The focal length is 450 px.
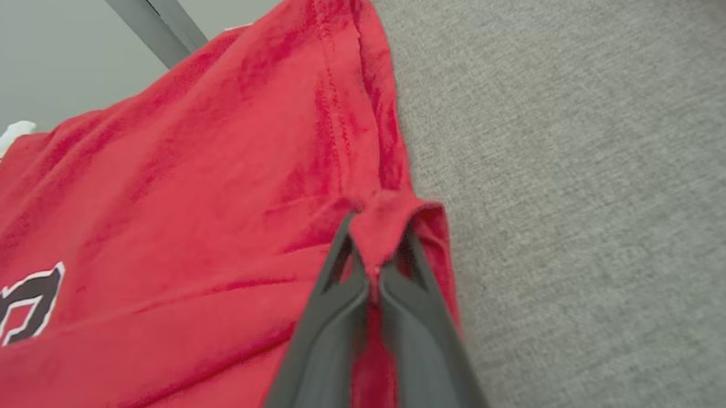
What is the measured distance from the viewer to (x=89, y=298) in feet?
0.52

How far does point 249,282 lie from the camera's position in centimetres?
13.4

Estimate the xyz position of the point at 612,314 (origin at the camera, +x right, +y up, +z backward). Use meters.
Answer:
(0.054, -0.024, -0.099)

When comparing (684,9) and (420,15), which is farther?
(420,15)

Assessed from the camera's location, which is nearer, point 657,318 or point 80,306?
point 657,318

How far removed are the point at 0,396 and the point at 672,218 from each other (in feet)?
0.66

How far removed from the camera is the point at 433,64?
0.570 ft

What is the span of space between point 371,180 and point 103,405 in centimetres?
9.9

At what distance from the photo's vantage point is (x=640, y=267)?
10.2 cm

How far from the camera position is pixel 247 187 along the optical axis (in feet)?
0.53

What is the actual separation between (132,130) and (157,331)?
0.13 m

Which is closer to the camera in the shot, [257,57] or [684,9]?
[684,9]

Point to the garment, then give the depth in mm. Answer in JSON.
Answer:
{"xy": [157, 227], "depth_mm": 168}

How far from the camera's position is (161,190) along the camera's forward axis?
18.1 cm

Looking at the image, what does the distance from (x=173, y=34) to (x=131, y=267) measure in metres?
0.53

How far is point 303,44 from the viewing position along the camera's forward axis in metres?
0.20

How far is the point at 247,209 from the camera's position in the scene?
156 mm

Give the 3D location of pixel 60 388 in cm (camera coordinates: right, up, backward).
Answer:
(-9.1, -5.5, -13.3)
